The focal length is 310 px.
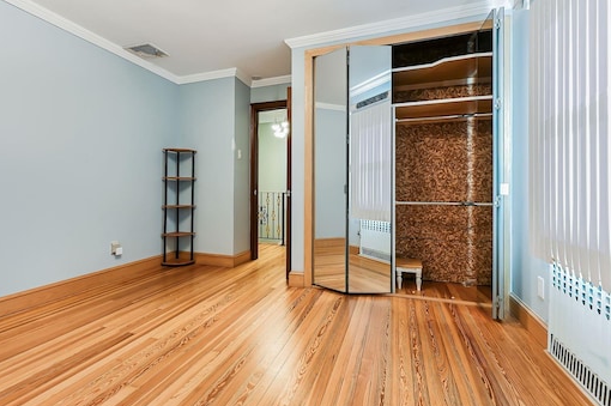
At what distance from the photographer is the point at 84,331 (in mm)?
2014

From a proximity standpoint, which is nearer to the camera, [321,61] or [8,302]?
[8,302]

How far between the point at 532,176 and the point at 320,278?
1948 millimetres

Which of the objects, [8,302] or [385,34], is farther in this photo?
[385,34]

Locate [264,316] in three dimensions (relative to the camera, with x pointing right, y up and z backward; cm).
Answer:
(-34, -87, -239)

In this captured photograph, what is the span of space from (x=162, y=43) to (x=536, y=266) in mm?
3864

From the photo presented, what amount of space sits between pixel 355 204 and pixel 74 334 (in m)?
2.44

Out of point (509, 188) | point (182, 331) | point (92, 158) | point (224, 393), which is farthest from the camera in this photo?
point (92, 158)

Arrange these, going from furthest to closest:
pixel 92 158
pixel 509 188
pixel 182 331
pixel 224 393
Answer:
pixel 92 158
pixel 509 188
pixel 182 331
pixel 224 393

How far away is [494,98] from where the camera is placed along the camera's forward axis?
8.20ft

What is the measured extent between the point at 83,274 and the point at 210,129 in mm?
2266

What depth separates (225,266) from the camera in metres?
3.99

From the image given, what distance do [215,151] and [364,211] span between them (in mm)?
2216

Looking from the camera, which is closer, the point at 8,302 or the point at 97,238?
the point at 8,302

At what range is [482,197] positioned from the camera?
3.33 m

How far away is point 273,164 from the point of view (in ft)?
25.1

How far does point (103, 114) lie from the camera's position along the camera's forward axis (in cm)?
300

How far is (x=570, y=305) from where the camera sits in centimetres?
168

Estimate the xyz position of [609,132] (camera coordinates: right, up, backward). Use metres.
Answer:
(1.15, 0.28, -1.29)

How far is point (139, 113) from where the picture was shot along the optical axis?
347 cm

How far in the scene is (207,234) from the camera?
161 inches

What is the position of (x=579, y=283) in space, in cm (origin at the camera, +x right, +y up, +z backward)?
(128, -37, -161)

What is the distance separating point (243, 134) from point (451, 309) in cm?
318
